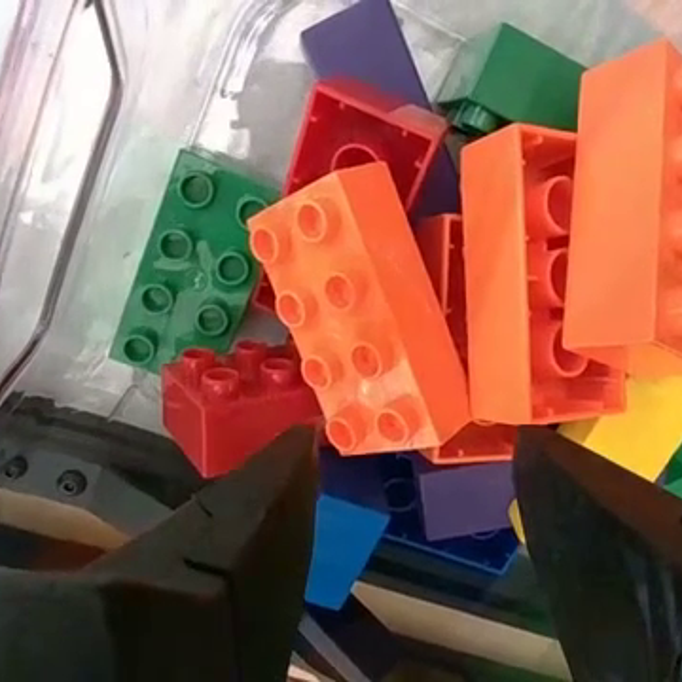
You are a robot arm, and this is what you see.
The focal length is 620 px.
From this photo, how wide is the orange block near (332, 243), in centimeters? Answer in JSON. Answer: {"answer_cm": 3}
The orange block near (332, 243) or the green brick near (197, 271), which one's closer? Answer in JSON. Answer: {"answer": "orange block"}
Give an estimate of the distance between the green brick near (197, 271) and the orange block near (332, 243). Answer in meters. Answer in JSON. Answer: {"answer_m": 0.06}
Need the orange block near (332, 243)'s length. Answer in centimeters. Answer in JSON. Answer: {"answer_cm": 6}
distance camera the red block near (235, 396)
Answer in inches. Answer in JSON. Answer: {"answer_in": 6}
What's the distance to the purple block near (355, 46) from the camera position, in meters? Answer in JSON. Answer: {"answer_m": 0.16}
